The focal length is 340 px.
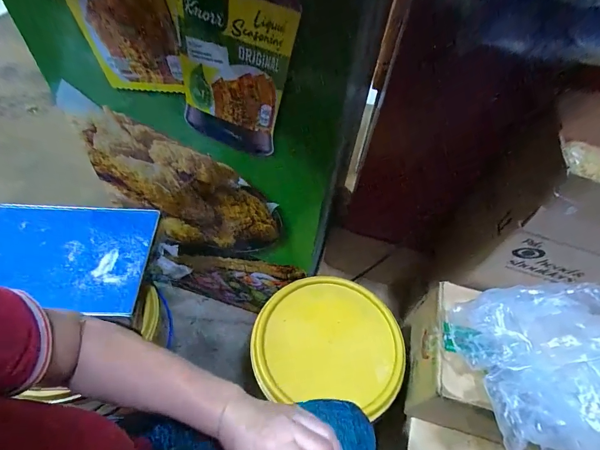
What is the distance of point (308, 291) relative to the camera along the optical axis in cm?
71.3

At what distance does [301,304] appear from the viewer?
69.9 cm

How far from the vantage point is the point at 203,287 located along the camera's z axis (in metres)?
0.966

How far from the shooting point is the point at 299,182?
558mm

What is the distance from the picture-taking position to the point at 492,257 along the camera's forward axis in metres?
0.557

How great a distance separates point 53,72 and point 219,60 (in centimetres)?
27.1

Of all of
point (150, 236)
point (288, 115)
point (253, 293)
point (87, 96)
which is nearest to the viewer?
point (288, 115)

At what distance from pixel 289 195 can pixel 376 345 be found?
1.098ft

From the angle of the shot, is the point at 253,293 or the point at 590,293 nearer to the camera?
the point at 590,293

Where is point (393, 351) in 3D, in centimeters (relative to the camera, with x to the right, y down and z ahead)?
(17.8, 24.3, 64.5)

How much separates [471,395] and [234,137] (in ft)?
1.703

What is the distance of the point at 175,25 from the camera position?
1.339 ft

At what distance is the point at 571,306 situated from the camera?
0.494 m

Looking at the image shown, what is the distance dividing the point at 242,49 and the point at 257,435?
424mm

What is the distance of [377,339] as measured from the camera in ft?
2.161

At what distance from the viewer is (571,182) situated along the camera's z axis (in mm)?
430

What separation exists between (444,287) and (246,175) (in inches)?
15.50

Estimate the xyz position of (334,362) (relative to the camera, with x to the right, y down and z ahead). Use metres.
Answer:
(0.066, 0.263, 0.639)

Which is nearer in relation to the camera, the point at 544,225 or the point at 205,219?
the point at 544,225

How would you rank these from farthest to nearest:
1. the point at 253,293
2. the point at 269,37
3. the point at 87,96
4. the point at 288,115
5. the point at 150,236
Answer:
the point at 253,293 → the point at 150,236 → the point at 87,96 → the point at 288,115 → the point at 269,37

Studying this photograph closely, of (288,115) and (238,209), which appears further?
(238,209)

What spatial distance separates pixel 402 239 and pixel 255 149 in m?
0.610

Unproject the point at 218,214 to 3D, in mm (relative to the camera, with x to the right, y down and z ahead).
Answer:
(-162, -19, 676)
